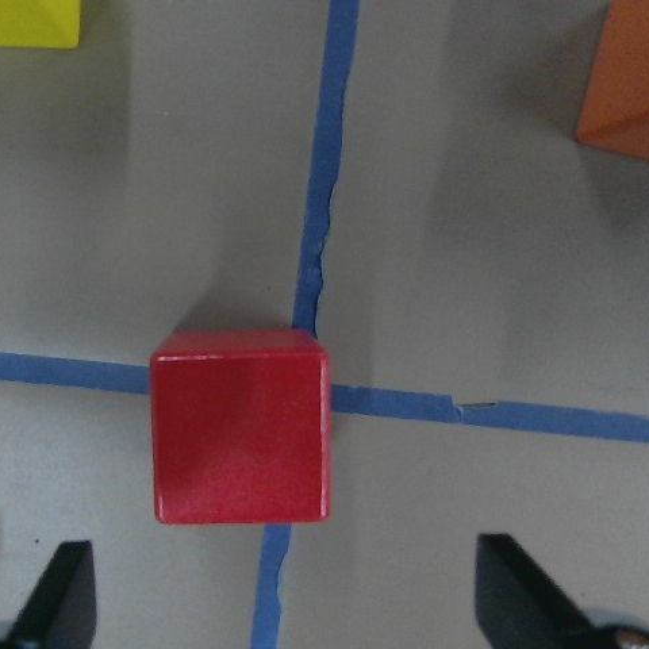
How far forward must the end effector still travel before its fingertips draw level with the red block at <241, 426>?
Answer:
1.5 cm
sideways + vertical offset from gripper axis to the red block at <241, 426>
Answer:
left by 1.0 cm and up by 2.8 cm
